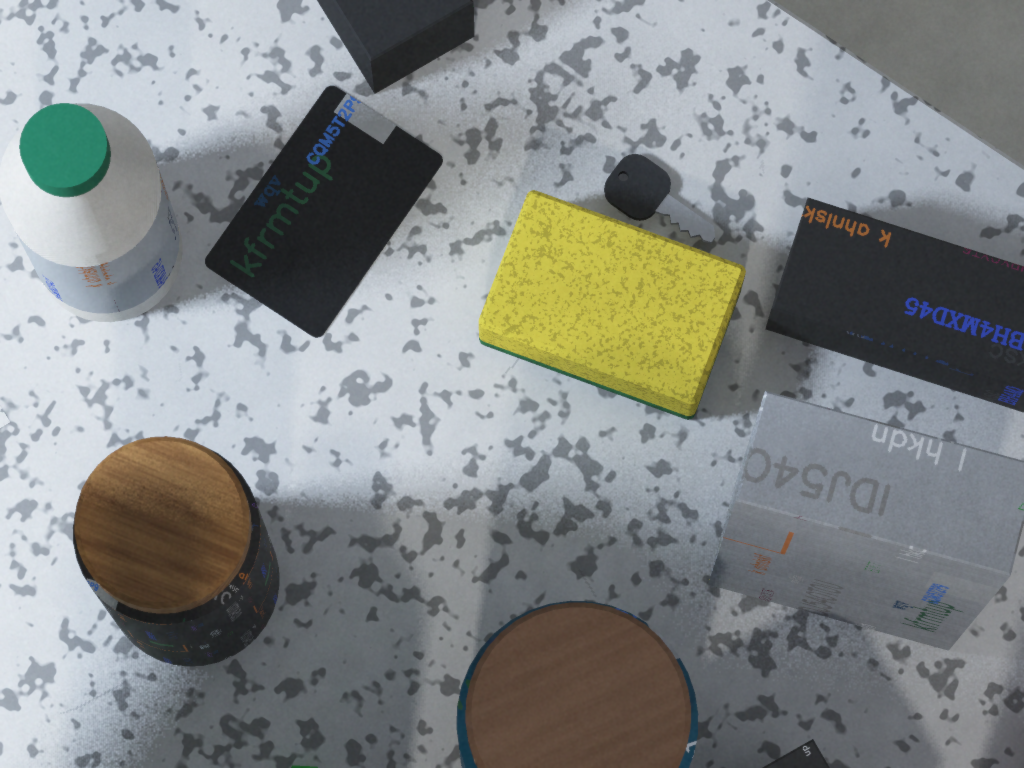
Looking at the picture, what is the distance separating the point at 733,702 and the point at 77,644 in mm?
244

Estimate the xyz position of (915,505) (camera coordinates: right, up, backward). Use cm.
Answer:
(13.2, -4.0, -122.3)

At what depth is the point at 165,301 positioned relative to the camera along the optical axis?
1.420 m

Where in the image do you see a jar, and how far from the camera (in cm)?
[176, 550], 126.4 cm

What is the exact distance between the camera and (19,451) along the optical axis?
55.44 inches

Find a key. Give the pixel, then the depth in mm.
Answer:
[651, 196], 1425 mm

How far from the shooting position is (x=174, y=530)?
1266mm

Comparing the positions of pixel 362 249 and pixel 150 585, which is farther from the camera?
pixel 362 249

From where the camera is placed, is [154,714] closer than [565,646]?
No

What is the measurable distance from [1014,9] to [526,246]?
101.9cm

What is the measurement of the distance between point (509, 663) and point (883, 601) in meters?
0.155

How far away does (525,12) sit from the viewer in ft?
4.737

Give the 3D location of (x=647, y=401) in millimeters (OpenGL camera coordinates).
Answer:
(51, -7, -1404)

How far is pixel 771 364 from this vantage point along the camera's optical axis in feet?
4.642

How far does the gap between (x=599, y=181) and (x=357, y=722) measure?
0.226 metres

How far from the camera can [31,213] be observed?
1.307m

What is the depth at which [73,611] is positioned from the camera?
1396 mm

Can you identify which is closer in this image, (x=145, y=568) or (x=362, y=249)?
(x=145, y=568)

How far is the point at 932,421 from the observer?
141.0 cm
